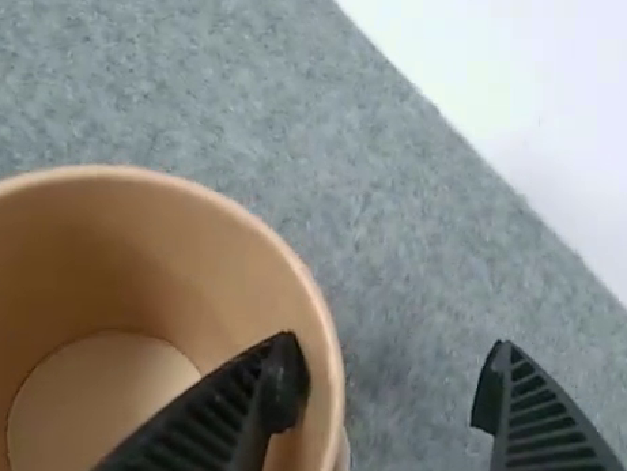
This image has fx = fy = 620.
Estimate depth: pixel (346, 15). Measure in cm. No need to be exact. 33 cm
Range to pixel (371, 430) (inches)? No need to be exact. 10 in
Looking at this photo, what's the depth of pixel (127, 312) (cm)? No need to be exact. 20 cm
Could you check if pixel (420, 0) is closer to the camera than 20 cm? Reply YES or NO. NO
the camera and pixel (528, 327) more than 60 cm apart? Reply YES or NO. NO
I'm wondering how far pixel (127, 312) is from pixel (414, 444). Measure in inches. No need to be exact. 5 in
